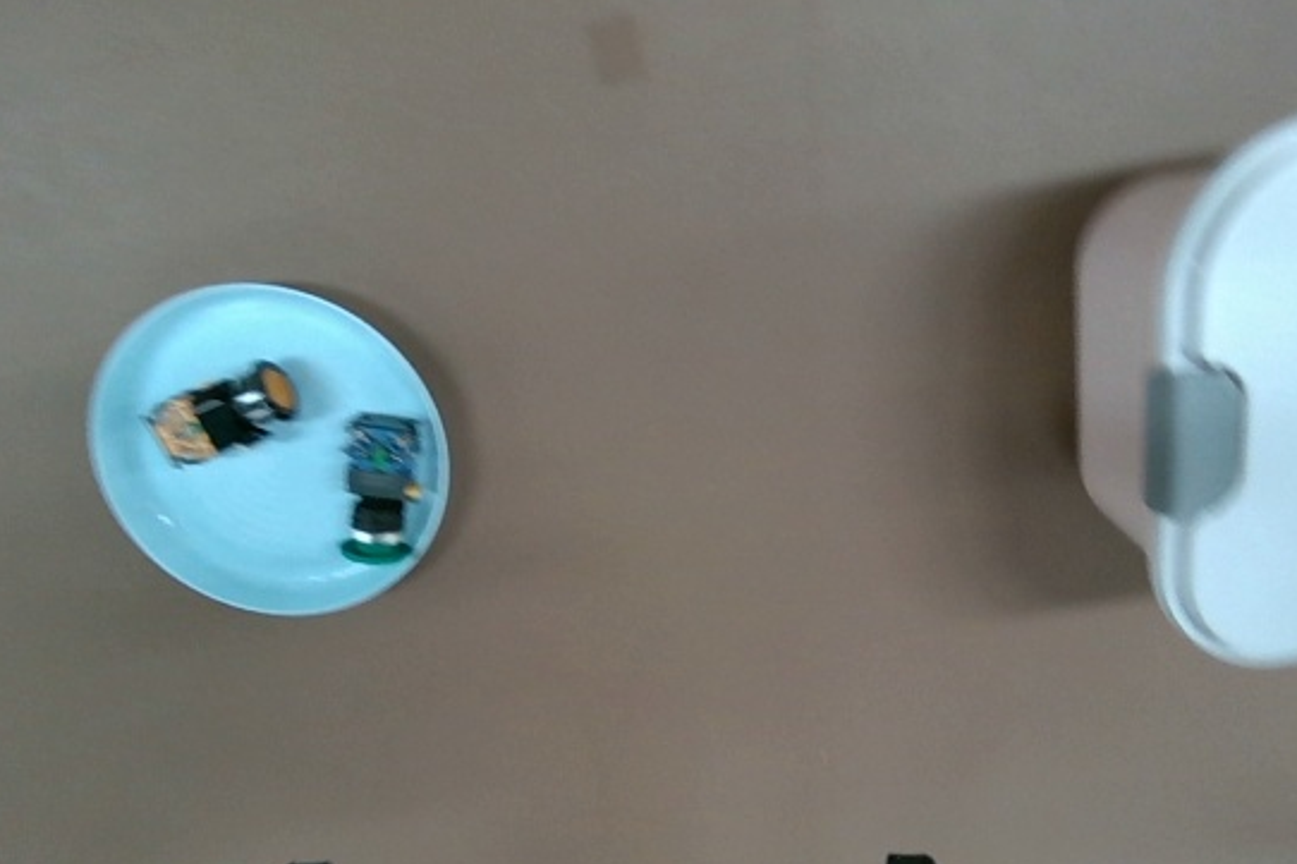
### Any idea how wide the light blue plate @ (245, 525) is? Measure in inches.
7.6 inches.

